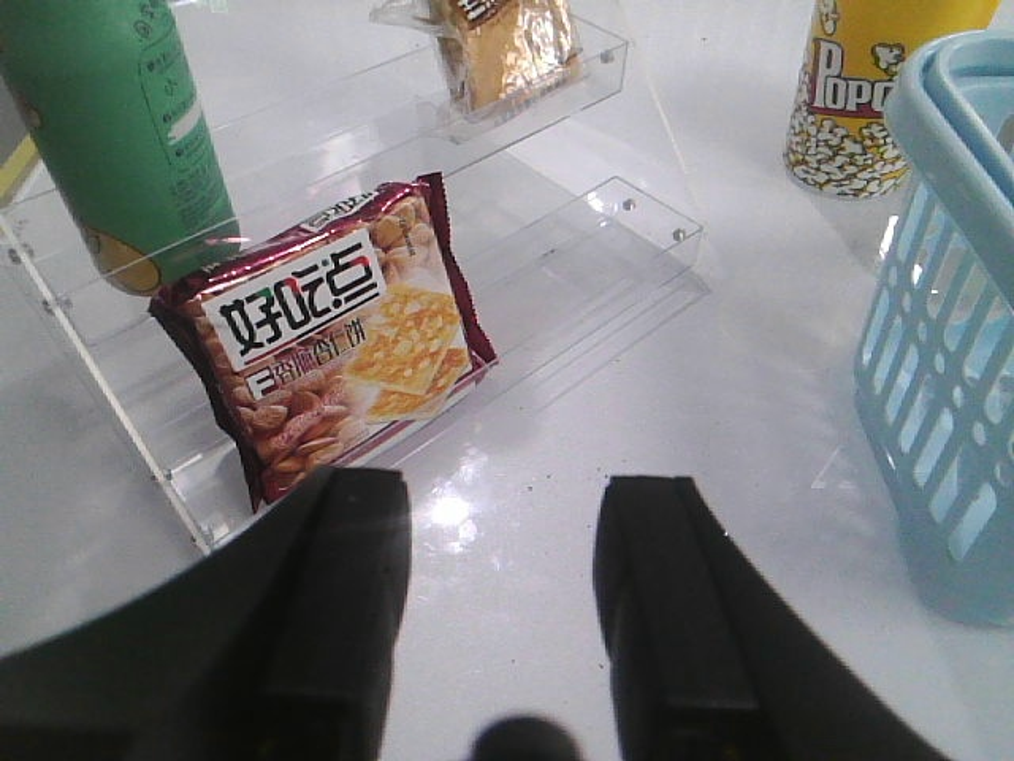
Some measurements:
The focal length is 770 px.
Q1. Measured side to side, is the dark red-brown snack packet larger than 20cm?
(1) No
(2) Yes
A1. (1)

Q2. Depth reading at the green can?
(1) 56.7cm
(2) 28.4cm
A2. (2)

Q3. How much distance separates the camera from the popcorn cup?
(1) 55.2cm
(2) 27.9cm
A3. (1)

